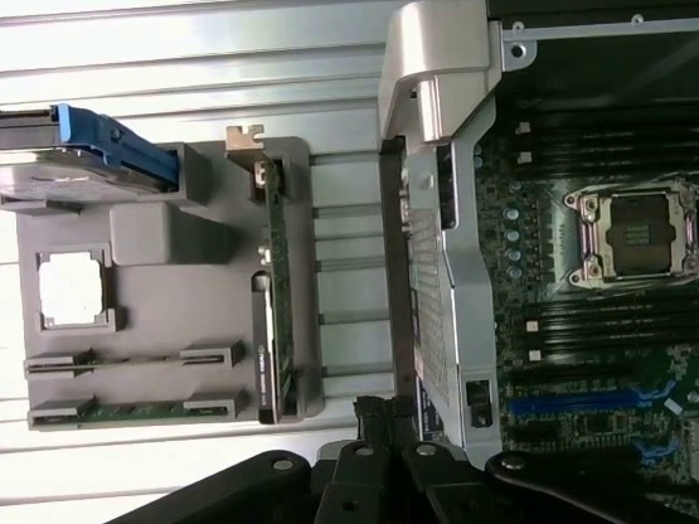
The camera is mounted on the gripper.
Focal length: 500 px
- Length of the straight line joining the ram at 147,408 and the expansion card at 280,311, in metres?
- 0.14 metres
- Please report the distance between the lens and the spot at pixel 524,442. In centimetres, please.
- 35 centimetres
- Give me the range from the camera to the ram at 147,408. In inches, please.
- 14 inches
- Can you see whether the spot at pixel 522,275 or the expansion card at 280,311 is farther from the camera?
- The spot at pixel 522,275
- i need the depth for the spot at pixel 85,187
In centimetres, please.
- 29 centimetres
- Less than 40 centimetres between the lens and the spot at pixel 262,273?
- Yep
